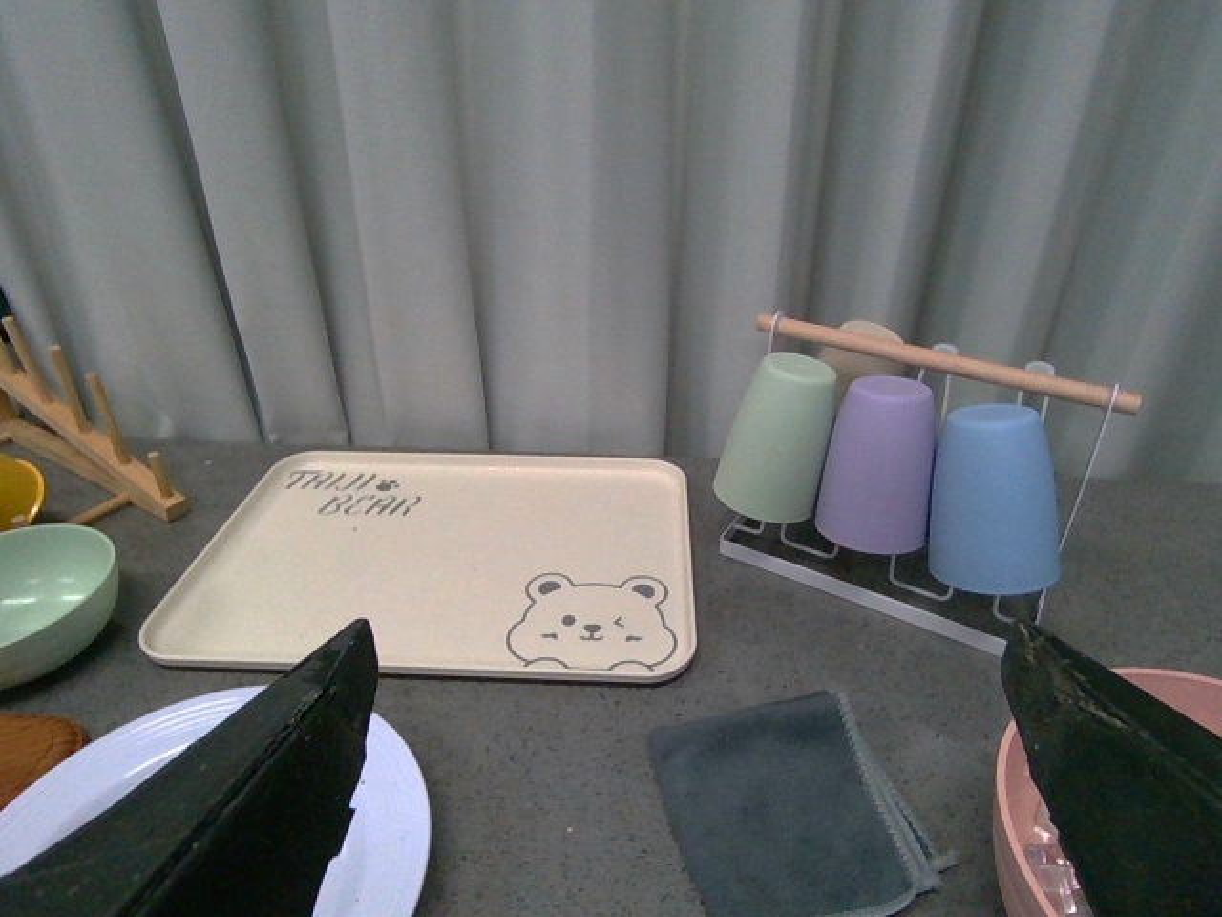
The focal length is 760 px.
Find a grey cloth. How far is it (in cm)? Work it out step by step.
Pixel: (791, 822)
Opposite edges: (679, 842), (897, 794)
Apparent size = √((897 - 679)² + (842 - 794)²) = 223 px
True size ≈ 12.0 cm
Depth = focal length × true size / apparent size = 760 × 12.0 / 223 = 40.9 cm
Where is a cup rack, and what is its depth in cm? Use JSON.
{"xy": [791, 553], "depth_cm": 59.5}
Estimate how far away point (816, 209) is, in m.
0.66
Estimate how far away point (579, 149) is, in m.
0.59
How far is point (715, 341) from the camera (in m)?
0.70
